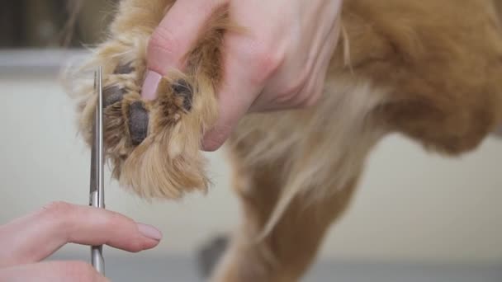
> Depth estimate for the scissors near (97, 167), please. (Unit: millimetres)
590
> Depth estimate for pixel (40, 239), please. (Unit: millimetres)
522
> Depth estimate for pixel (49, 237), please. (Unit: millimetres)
525
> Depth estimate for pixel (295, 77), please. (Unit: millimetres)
658
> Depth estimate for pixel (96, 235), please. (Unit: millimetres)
537
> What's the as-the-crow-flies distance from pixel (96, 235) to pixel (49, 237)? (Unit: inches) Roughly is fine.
1
